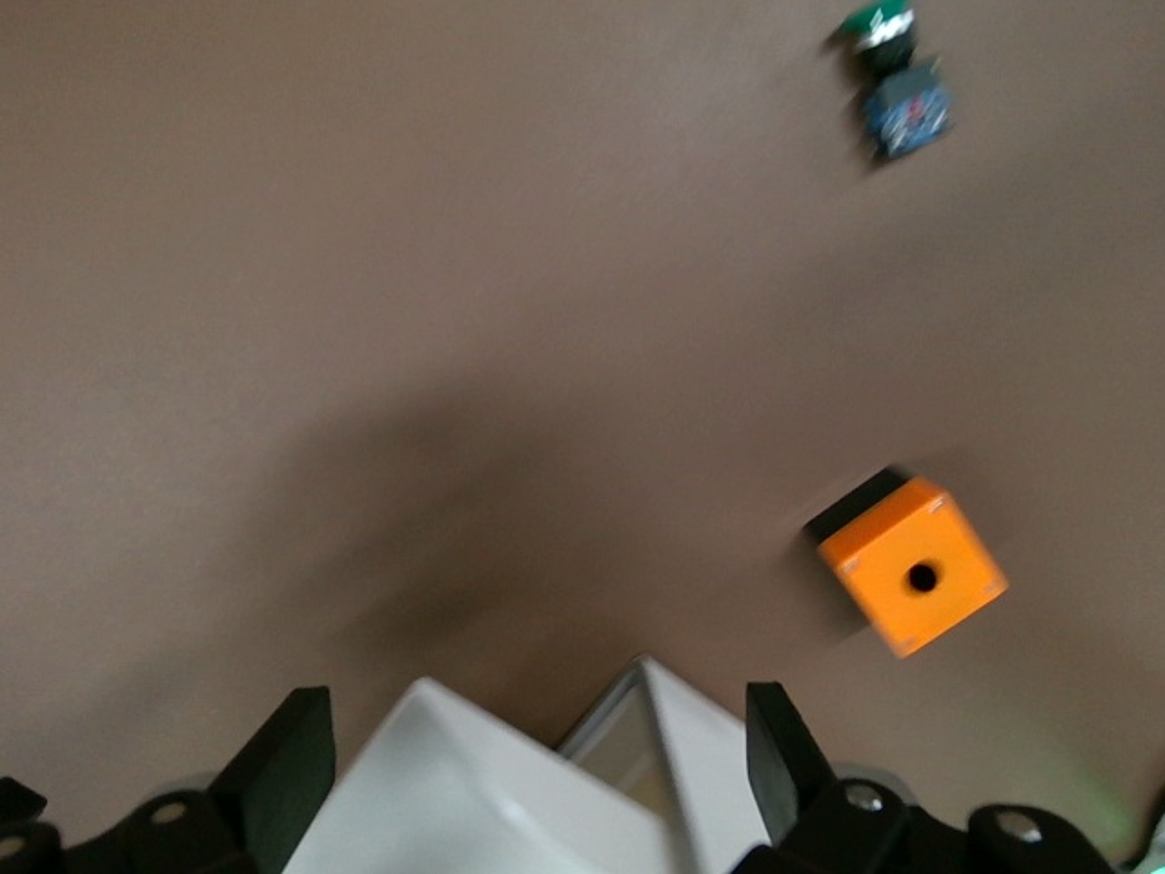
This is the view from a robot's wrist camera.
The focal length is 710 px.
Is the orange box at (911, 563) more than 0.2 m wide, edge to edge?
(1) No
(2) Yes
1
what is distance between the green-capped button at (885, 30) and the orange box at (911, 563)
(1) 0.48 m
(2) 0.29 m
2
